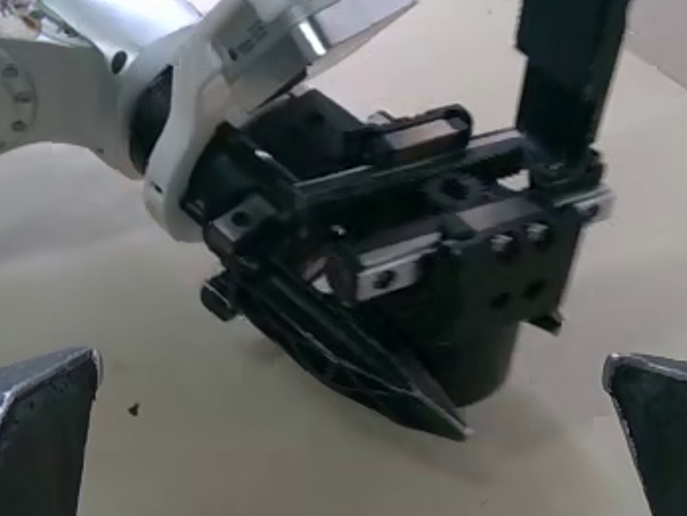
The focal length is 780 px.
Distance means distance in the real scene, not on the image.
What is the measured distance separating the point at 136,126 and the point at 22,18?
0.157 ft

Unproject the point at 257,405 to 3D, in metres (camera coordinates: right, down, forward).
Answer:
(-0.027, 0.047, 0.247)

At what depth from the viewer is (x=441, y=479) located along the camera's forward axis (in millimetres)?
229

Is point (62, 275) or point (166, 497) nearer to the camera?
point (166, 497)

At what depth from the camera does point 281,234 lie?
7.68 inches

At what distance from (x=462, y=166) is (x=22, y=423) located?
0.449ft

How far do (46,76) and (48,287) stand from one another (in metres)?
0.080

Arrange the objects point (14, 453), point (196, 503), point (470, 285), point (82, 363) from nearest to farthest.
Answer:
1. point (14, 453)
2. point (82, 363)
3. point (470, 285)
4. point (196, 503)

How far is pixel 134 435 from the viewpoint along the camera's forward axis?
23.9cm

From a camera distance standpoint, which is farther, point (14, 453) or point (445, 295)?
point (445, 295)

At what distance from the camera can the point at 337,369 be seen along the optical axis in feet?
0.690

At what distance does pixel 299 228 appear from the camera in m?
0.194

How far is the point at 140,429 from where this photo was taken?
0.791 ft

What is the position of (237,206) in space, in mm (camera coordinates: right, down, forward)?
(-27, -13, 200)

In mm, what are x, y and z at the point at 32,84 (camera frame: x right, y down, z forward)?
(-95, -53, 239)

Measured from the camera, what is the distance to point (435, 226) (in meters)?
0.180

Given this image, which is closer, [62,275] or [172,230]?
[172,230]

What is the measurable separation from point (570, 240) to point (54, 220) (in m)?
0.203

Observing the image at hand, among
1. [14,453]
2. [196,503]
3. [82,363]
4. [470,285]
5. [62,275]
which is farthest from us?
[62,275]

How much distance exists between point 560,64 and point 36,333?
0.191 meters

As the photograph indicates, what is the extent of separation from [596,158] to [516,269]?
0.114ft

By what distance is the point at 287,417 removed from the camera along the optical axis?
0.244 m

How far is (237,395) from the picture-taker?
250 mm
